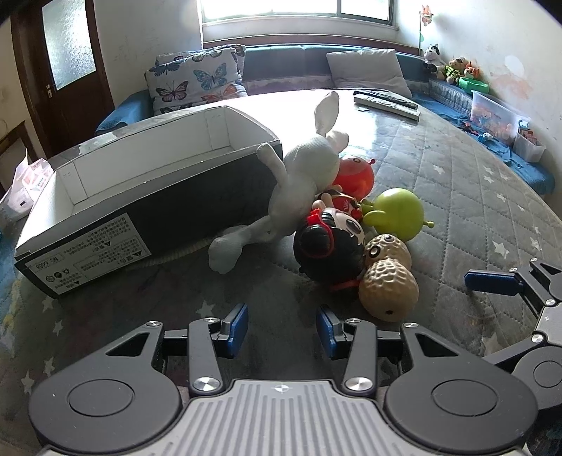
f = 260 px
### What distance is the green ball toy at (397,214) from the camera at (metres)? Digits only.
0.206

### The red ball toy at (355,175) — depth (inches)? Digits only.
9.5

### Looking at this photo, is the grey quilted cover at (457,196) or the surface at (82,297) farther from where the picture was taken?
grey quilted cover at (457,196)

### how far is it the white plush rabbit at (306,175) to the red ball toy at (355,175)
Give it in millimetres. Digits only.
57

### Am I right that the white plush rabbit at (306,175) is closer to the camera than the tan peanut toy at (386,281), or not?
No

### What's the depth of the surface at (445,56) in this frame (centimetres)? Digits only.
152.7

